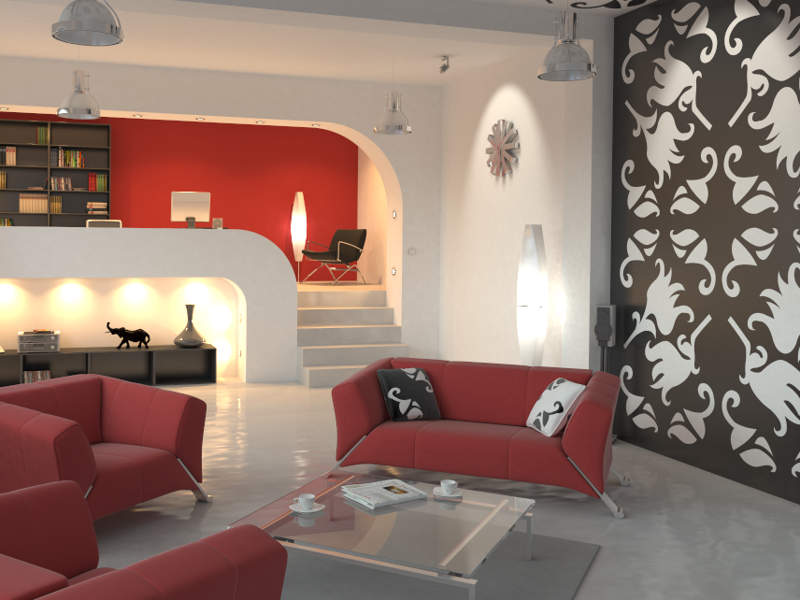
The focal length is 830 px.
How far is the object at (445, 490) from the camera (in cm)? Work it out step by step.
Endpoints: (432, 490), (462, 490)
Actual size ≈ 15.4 cm
Size in the image = 462 - 432 = 30 px
Distance from the camera = focal length · actual size / size in the image = 830 · 15.4 / 30 = 426.1 cm
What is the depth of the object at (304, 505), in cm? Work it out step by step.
Endpoints: (292, 512), (323, 504)
Actual size ≈ 15.6 cm
Size in the image = √((323 - 292)² + (512 - 504)²) = 32 px
Distance from the camera = focal length · actual size / size in the image = 830 · 15.6 / 32 = 404.6 cm
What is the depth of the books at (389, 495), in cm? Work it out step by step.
Endpoints: (345, 498), (419, 489)
Actual size ≈ 38.2 cm
Size in the image = √((419 - 345)² + (498 - 489)²) = 75 px
Distance from the camera = focal length · actual size / size in the image = 830 · 38.2 / 75 = 422.7 cm
